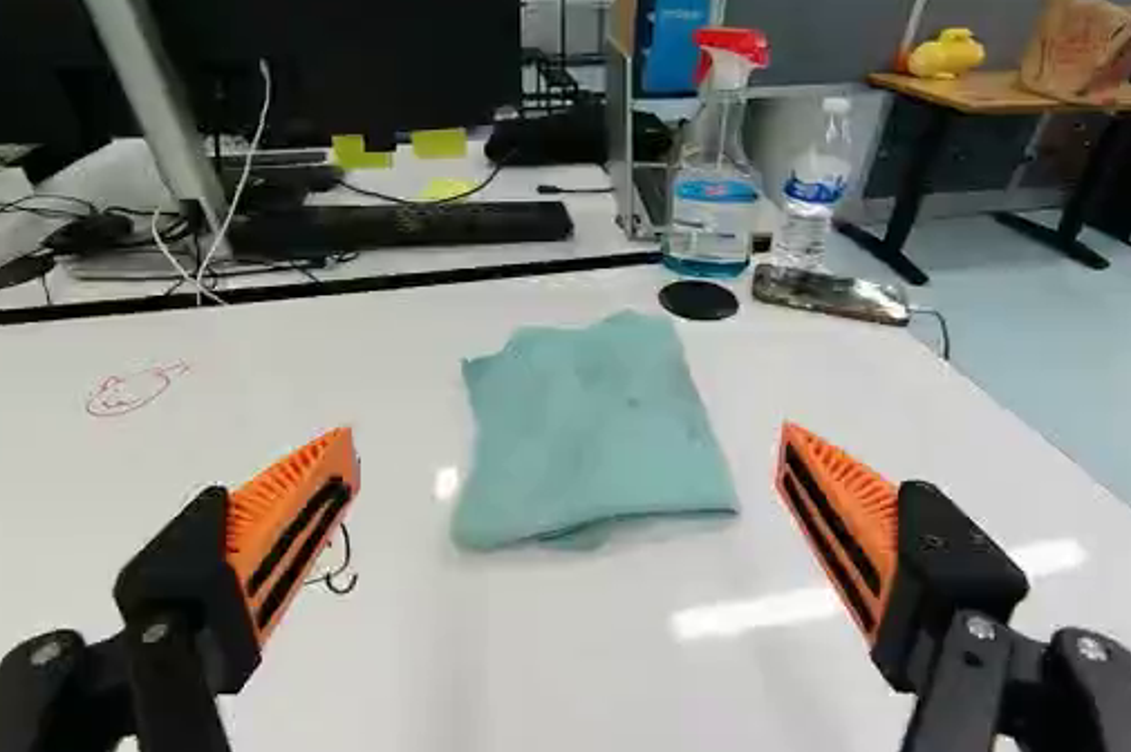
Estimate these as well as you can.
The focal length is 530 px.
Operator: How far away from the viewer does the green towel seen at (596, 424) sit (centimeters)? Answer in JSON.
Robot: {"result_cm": 40.6}
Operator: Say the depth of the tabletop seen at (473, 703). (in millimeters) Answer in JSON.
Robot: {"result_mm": 272}
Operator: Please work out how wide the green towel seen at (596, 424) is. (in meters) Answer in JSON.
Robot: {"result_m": 0.190}
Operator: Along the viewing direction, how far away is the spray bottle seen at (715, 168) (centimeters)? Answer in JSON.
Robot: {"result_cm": 59.2}
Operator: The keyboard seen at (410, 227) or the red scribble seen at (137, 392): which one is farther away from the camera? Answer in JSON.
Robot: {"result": "keyboard"}
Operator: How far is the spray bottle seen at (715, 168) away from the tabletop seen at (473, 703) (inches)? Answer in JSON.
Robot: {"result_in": 20.9}
